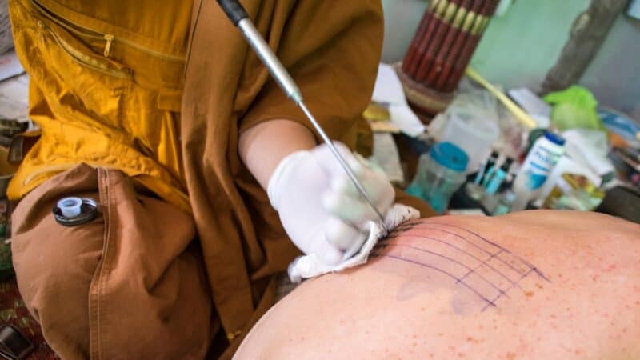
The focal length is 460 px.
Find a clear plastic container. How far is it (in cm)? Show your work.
Location: (439, 175)
Edge pixels: (426, 201), (454, 145)
Size in pixels = sqrt((454 - 426)^2 + (201 - 145)^2) = 63 px
True size ≈ 13.0 cm
Depth = focal length * true size / size in pixels = 460 * 13.0 / 63 = 94.9 cm
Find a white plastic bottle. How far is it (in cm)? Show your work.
Location: (537, 168)
Edge pixels: (512, 210), (556, 134)
Size in pixels = sqrt((556 - 512)^2 + (210 - 134)^2) = 88 px
True size ≈ 18.3 cm
Depth = focal length * true size / size in pixels = 460 * 18.3 / 88 = 95.7 cm
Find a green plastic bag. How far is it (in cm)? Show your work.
Location: (574, 109)
Edge pixels: (544, 97), (604, 127)
Size in pixels = sqrt((604 - 544)^2 + (127 - 97)^2) = 67 px
True size ≈ 17.4 cm
Depth = focal length * true size / size in pixels = 460 * 17.4 / 67 = 119.5 cm
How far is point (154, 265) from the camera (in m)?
0.498
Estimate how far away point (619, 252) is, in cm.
38.9
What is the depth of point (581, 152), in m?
1.047
